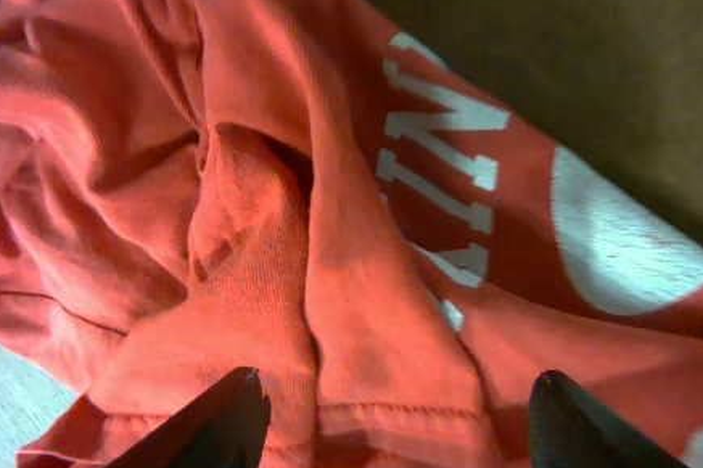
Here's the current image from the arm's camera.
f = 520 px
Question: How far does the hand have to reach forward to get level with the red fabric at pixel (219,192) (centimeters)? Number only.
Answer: 4.7

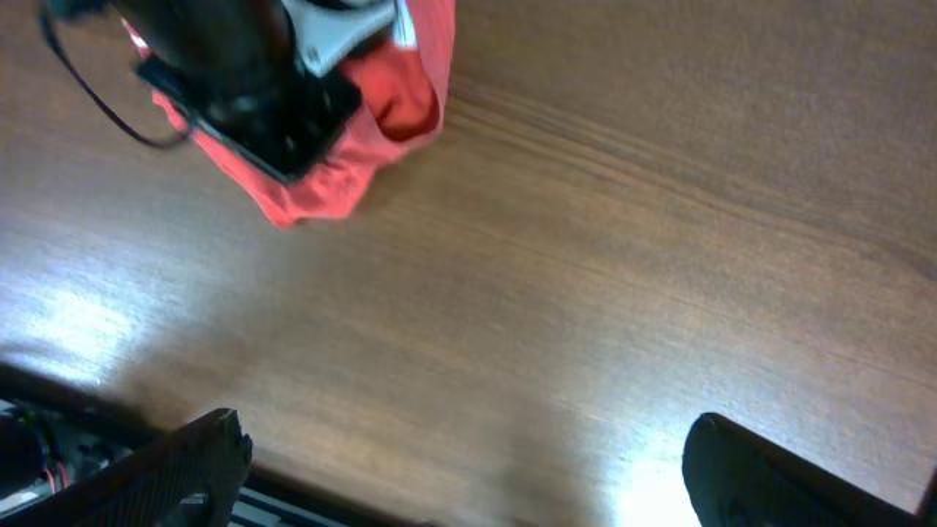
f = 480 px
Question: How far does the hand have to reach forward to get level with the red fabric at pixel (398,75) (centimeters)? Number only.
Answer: 25.5

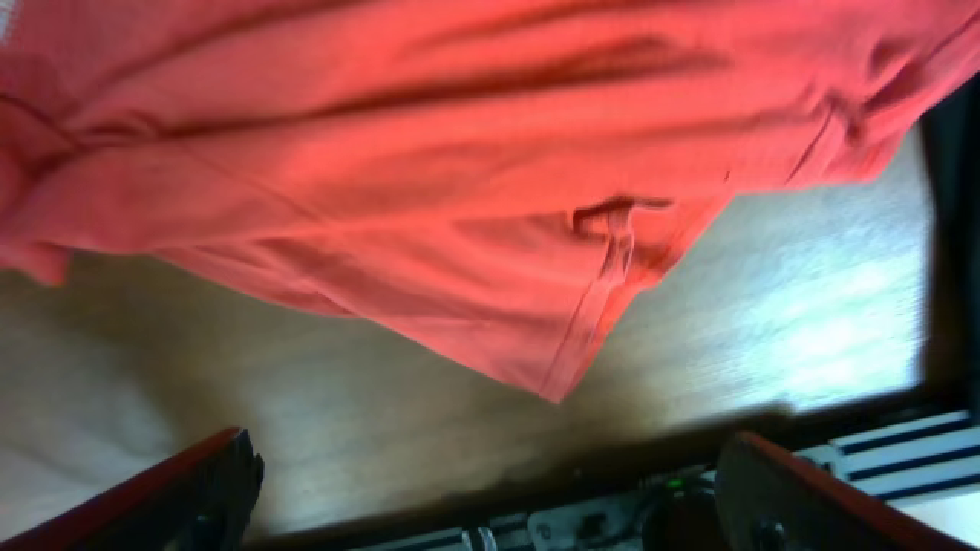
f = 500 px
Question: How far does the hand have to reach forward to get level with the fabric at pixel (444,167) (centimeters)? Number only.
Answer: 22.8

